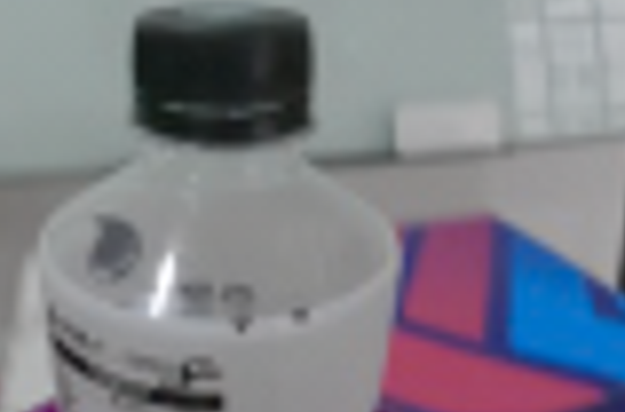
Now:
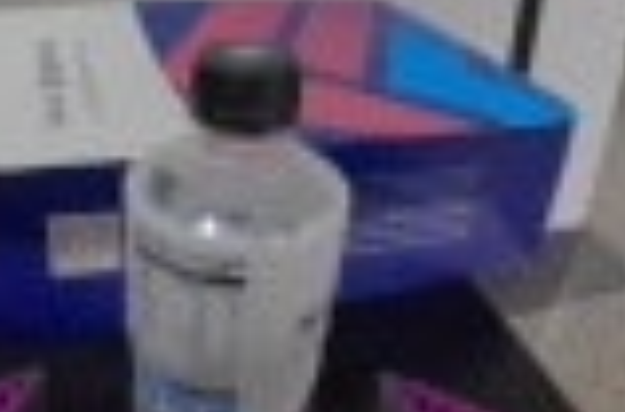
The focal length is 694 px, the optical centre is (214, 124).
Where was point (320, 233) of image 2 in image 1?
moved
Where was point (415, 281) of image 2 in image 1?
out of view
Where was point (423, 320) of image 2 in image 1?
out of view
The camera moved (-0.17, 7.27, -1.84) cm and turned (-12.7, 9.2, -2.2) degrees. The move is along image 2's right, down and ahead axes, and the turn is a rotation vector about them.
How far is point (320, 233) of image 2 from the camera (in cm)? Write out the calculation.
Same point in image 1: it moved, so can't triangulate
Depth ≈ 18.1 cm
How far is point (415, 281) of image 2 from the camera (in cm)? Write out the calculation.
Same point in image 1: out of view, so can't triangulate
Depth ≈ 40.2 cm
